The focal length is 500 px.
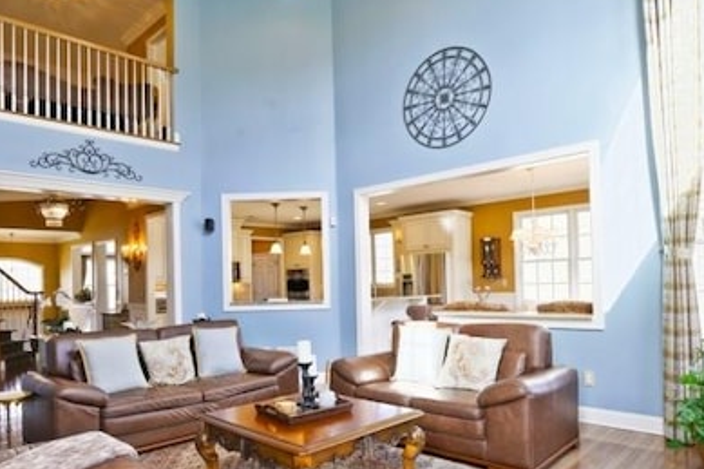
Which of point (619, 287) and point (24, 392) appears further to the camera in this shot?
point (619, 287)

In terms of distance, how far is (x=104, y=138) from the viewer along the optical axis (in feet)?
17.8

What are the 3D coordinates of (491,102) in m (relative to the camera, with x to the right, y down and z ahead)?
(1.33, -1.25, 5.07)

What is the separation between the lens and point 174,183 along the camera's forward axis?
19.6 feet

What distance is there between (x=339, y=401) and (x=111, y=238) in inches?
298

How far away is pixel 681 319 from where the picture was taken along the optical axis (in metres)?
3.78

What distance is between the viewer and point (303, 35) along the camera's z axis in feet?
21.5

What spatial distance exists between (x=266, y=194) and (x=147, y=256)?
2693 millimetres

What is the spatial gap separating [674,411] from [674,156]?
1.88m

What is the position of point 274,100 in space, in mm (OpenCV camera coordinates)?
(-1010, -1665, 6405)

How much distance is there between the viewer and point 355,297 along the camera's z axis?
6.00 m

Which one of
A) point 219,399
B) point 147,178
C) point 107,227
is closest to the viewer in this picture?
point 219,399

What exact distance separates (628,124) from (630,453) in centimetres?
254

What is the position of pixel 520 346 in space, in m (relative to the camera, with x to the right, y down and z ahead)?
(1.23, 0.84, 3.72)

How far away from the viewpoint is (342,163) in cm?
626

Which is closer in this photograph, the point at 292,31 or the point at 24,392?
the point at 24,392

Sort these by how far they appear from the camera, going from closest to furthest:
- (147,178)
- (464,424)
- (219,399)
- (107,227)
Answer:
(464,424) < (219,399) < (147,178) < (107,227)

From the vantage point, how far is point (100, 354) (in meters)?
3.61

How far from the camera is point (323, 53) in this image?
656 cm

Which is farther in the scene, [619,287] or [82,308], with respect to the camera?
[82,308]

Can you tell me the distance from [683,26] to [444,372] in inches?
121

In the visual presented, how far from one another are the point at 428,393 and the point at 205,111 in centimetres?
460

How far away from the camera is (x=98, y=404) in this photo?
3184 mm
